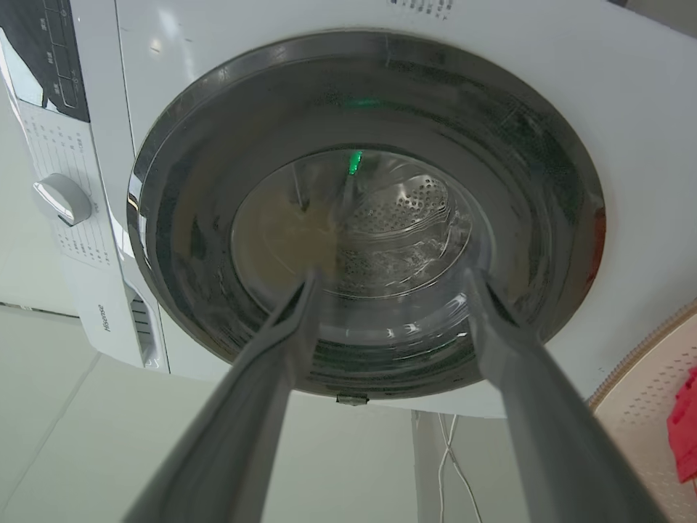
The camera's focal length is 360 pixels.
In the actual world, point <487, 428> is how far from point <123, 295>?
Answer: ~934 mm.
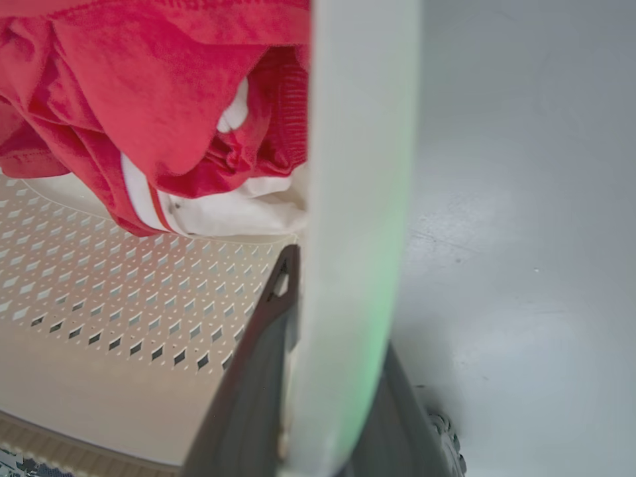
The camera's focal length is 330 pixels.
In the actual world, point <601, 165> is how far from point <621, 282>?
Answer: ~106 mm.
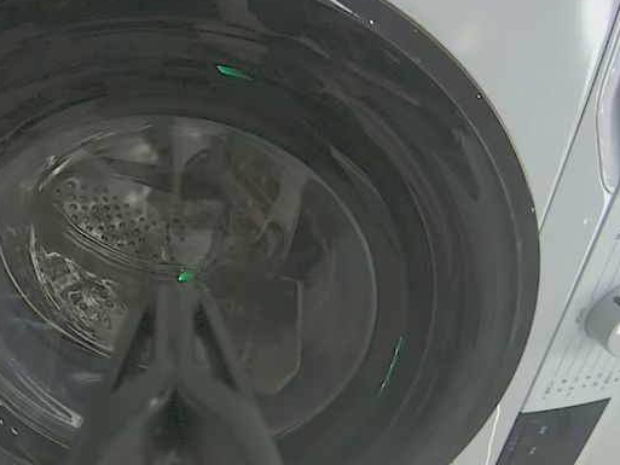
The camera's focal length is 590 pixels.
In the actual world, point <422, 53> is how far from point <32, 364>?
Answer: ~373 mm.
